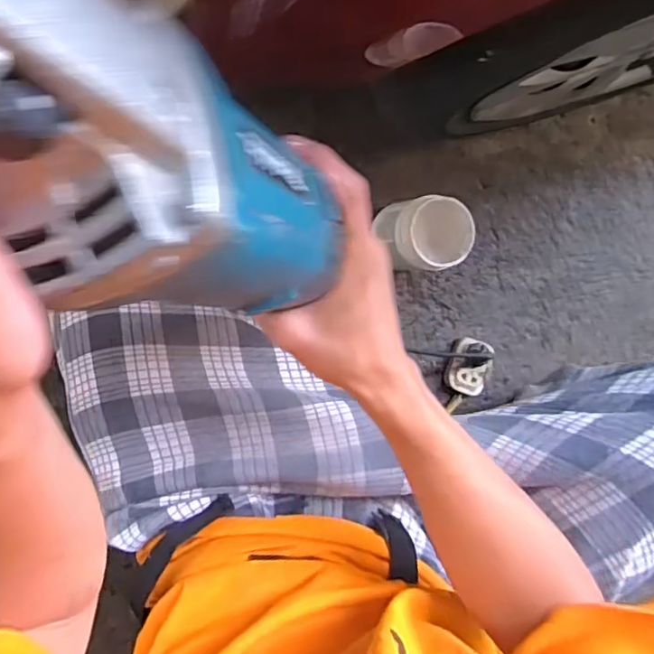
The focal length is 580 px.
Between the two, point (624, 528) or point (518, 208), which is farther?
point (518, 208)

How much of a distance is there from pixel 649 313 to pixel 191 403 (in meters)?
0.786

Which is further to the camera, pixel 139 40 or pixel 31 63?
pixel 139 40

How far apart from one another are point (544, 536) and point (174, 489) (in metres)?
0.300

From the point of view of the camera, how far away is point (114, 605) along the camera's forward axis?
0.527 metres

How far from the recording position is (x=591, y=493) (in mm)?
533

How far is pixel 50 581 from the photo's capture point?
1.019ft

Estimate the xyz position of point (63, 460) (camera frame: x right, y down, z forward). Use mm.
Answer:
(-127, 64, 275)

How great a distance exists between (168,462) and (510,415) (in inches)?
12.46

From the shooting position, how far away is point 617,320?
3.173ft

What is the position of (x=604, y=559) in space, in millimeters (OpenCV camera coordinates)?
(224, 187, 522)

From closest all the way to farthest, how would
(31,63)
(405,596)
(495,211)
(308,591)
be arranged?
(31,63) → (405,596) → (308,591) → (495,211)

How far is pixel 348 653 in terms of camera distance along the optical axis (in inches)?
14.87

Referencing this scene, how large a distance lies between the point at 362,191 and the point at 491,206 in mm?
647

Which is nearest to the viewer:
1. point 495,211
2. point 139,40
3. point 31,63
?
point 31,63

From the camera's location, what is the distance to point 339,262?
0.313 metres

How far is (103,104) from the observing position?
13.4cm

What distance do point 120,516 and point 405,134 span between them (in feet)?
1.688

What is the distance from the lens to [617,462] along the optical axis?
20.75 inches

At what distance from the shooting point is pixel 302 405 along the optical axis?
1.807ft

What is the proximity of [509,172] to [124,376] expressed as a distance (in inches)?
26.22

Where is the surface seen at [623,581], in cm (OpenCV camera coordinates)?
(23.9, 20.4, 52.4)
